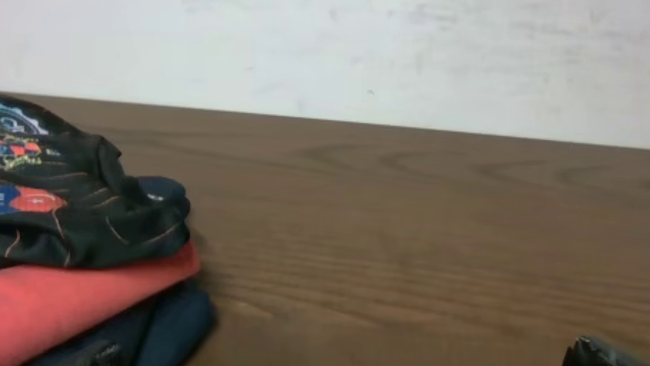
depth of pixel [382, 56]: 58 centimeters
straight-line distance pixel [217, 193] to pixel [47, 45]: 34 centimeters
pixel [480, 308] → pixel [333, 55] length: 36 centimeters
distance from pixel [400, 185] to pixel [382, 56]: 18 centimeters
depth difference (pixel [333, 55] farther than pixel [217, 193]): 13 centimeters
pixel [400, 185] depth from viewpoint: 48 centimeters
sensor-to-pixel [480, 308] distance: 34 centimeters
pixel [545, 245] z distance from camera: 41 centimeters
